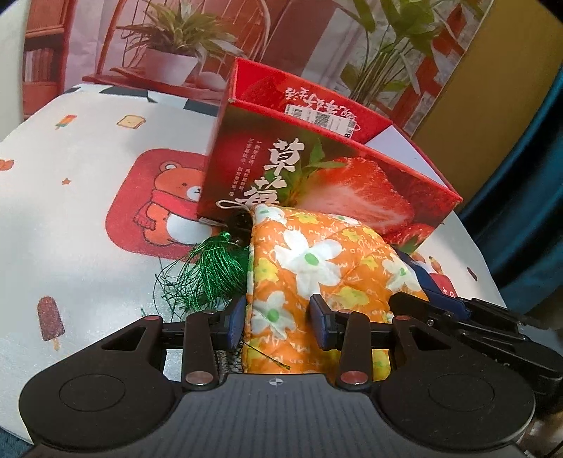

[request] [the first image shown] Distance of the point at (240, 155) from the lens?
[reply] 0.219 m
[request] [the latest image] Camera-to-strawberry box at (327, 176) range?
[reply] 0.244 m
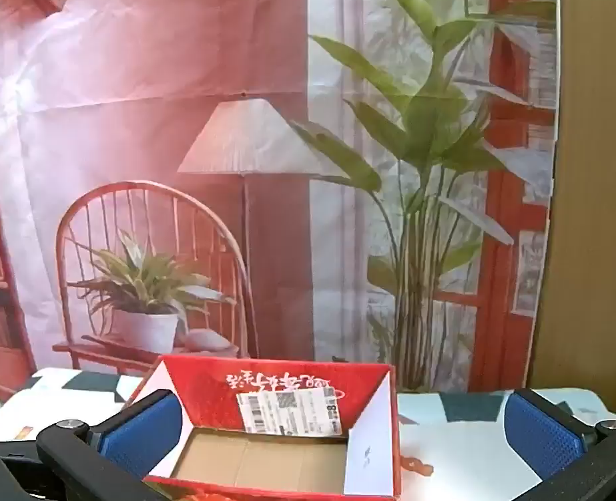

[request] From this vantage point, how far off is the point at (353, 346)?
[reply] 0.936 m
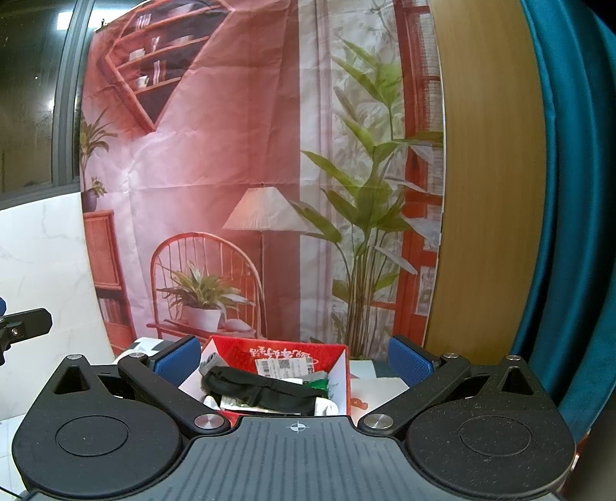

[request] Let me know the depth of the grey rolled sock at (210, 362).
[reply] 0.605 m
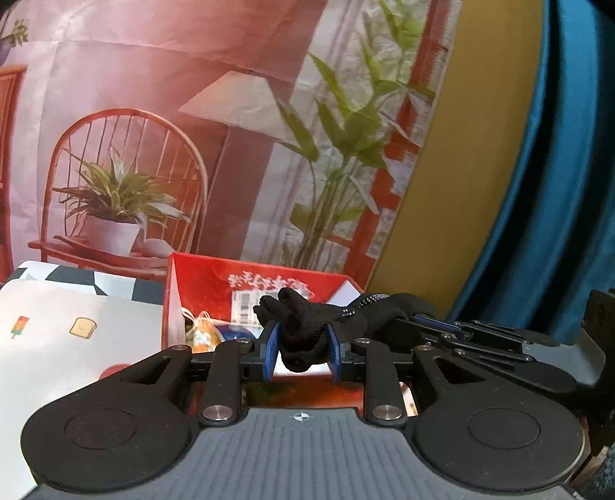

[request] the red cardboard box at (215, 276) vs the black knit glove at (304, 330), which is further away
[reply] The red cardboard box
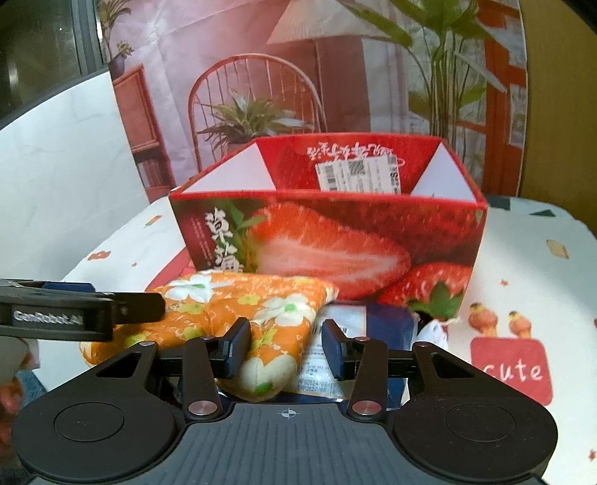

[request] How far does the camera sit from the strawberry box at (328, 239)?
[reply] 0.256 m
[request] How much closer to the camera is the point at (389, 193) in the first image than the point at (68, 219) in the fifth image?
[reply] 0.745 m
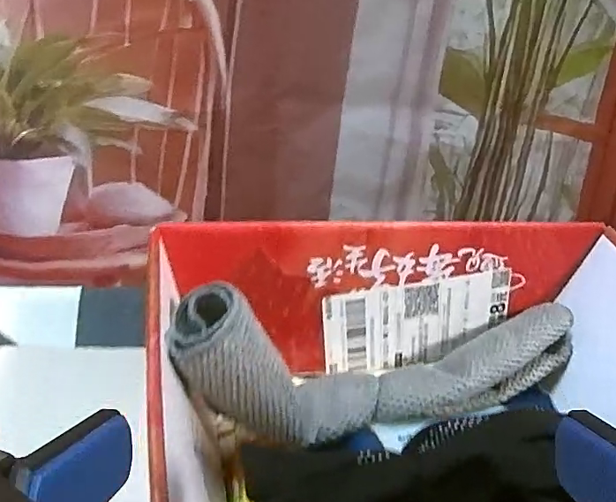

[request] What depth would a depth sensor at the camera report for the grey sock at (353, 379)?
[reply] 0.374 m
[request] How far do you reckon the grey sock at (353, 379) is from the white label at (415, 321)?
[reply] 0.083 m
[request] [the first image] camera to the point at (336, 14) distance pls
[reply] 0.454 m
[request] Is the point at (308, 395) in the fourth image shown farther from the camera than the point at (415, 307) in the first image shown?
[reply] Yes
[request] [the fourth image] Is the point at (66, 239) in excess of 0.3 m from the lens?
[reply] Yes
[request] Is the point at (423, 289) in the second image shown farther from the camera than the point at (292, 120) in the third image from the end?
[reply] Yes
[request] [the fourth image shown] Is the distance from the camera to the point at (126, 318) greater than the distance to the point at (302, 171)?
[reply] No
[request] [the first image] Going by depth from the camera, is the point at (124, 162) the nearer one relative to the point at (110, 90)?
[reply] Yes
